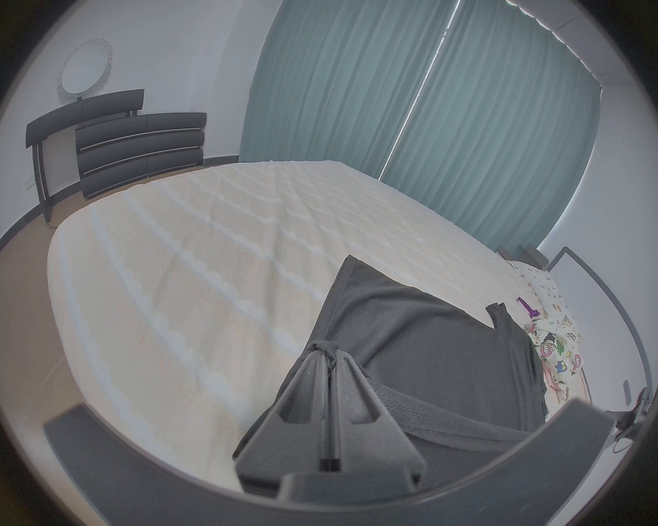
Input: Estimate the real-world distance between point column 391, row 167 and point column 222, row 212. Give it in centimetres. Digits only.
Output: 147.5
Input: Order point column 431, row 279 and point column 430, row 241 by distance to the camera: which is closest?
Output: point column 431, row 279
Input: Need depth of point column 391, row 167 from the camera. Give it in centimetres. Digits only.
Output: 135.0
Input: In terms of distance from the camera, does point column 217, row 184 exceed point column 222, row 212?
Output: Yes
Input: Does the gap between the lens and point column 225, row 382 exceed 23 cm?
Output: No
Input: Please compute the straight-line distance between point column 430, row 241 and point column 431, row 279. Give it in centimetres. Digits only.
Output: 25.3
Input: the depth at point column 466, row 265? Give it in centimetres. Digits only.
Output: 53.0
